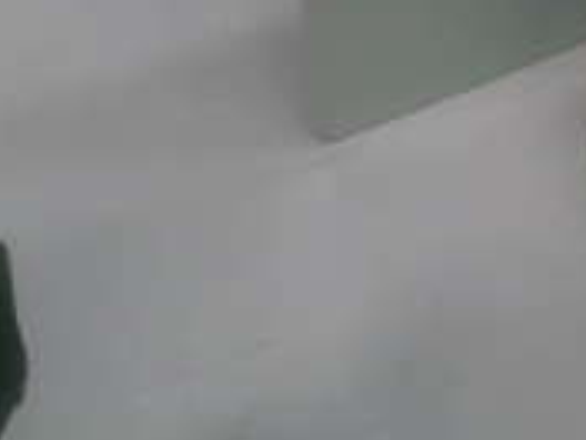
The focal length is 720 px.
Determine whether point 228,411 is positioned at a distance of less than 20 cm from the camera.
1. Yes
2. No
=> 1. Yes
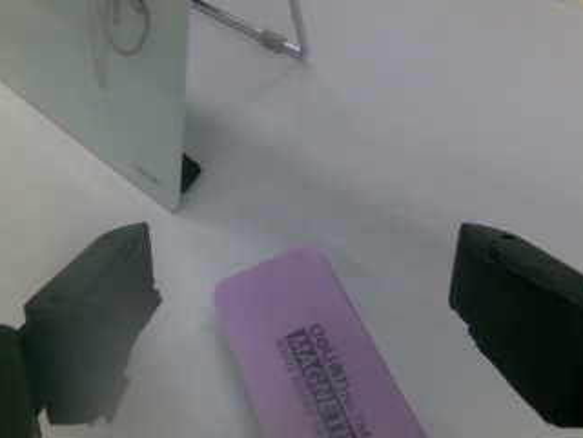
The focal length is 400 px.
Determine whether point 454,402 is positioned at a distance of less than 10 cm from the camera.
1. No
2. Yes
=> 1. No
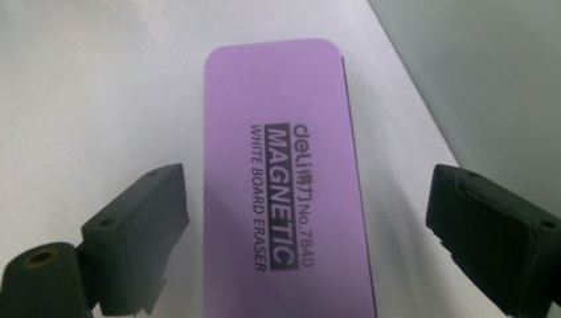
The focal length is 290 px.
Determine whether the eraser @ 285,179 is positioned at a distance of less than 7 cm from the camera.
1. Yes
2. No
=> 2. No
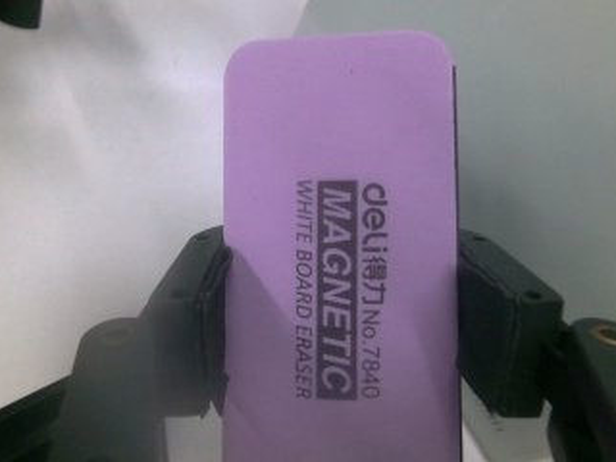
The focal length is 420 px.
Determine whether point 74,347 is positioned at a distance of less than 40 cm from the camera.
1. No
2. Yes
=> 2. Yes
